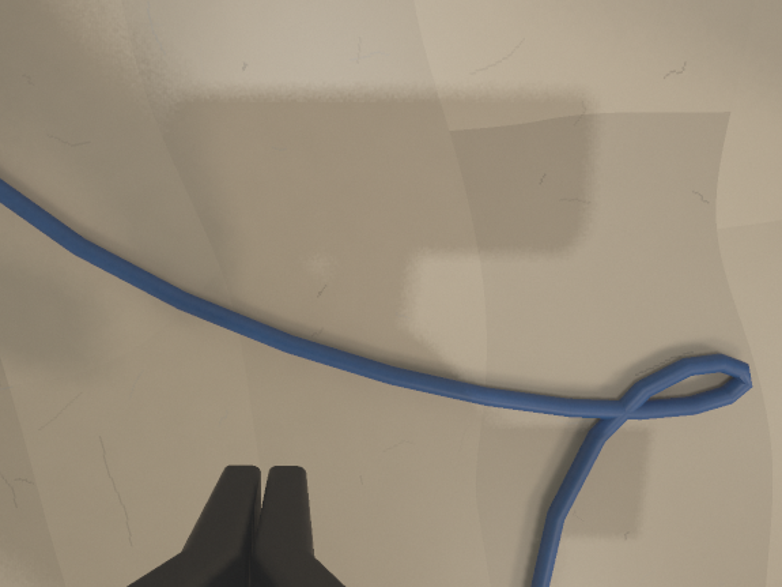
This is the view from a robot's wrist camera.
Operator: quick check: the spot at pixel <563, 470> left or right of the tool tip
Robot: The spot at pixel <563, 470>? right.
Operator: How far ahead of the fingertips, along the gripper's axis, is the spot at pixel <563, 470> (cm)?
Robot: Still 3.0 cm.
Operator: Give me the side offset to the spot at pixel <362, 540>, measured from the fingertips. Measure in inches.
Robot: Just about 0.6 in right.
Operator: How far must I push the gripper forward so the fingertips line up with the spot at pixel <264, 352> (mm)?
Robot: 30 mm forward.
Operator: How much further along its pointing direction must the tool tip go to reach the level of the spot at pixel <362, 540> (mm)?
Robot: 30 mm forward.
